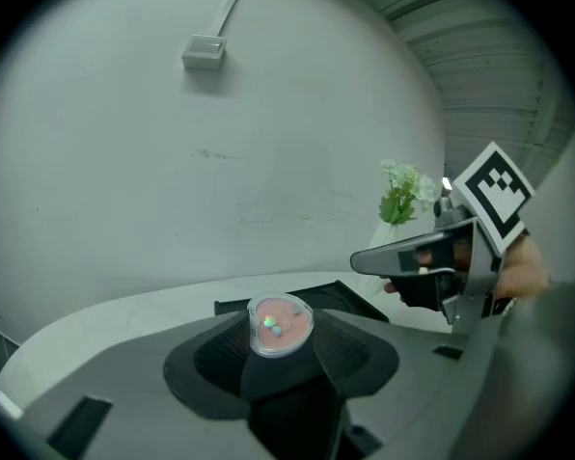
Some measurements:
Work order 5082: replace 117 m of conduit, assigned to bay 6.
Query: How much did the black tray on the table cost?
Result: The photo can't tell us what the tray cost.
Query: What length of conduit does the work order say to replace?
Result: 117 m
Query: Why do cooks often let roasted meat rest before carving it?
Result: Resting helps the meat hold on to its juices when it is cut.
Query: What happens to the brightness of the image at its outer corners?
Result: It darkens to black.
Query: Report the depth difference of the point at (274, 257) with respect to the point at (205, 116). I need it in millimetres.
Result: Just about 173 mm.
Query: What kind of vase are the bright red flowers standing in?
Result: The flowers are whitish, not red; the vase is white.
